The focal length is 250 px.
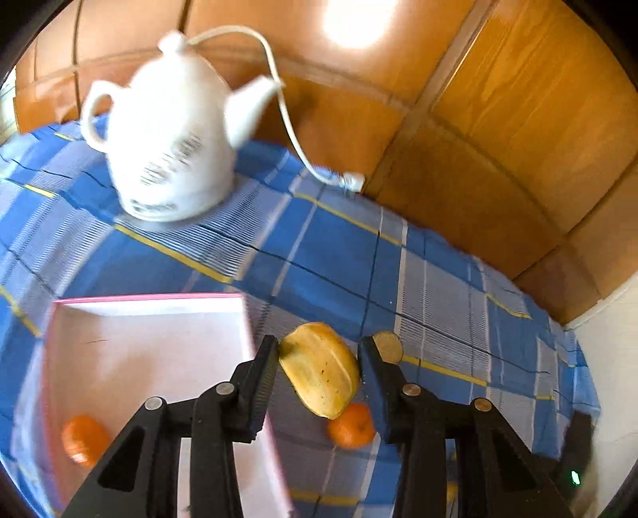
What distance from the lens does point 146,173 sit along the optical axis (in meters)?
0.164

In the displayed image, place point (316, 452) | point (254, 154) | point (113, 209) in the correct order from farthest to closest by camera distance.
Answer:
point (254, 154) → point (113, 209) → point (316, 452)

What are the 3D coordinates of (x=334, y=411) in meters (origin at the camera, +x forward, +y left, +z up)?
(0.104, -0.008, -0.063)

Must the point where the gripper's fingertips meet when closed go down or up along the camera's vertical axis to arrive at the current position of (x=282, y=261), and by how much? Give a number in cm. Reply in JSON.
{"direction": "up", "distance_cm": 5.1}

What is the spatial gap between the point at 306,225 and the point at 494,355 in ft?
1.100

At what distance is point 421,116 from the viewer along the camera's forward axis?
255mm

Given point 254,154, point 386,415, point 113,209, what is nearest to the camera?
point 386,415

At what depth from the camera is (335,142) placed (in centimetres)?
31.9

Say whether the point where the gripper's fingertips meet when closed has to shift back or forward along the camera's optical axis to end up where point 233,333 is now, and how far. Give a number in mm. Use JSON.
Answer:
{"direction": "forward", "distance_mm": 62}

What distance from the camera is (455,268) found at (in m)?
0.347

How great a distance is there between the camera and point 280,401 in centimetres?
18.1

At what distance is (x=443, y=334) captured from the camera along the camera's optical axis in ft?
0.907

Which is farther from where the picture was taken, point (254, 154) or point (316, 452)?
point (254, 154)

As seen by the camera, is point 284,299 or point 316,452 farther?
point 284,299

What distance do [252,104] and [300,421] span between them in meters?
0.282

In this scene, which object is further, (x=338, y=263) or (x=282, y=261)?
(x=338, y=263)

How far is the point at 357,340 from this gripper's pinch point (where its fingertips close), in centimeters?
11.5

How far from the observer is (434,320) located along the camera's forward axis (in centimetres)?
28.3

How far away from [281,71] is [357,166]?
7.35 inches

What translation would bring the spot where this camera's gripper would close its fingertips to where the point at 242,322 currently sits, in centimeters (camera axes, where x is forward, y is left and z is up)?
(4.6, 5.6, 0.2)

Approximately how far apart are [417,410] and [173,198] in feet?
0.815

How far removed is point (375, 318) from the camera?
0.255 m

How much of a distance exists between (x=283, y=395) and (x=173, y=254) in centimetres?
17.0

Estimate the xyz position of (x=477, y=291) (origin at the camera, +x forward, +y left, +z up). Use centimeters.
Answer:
(34.1, -26.1, -2.2)

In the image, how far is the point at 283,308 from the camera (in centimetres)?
22.4

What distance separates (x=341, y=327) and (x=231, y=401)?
175mm

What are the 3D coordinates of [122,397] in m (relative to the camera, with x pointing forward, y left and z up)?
(0.133, 0.158, -0.097)
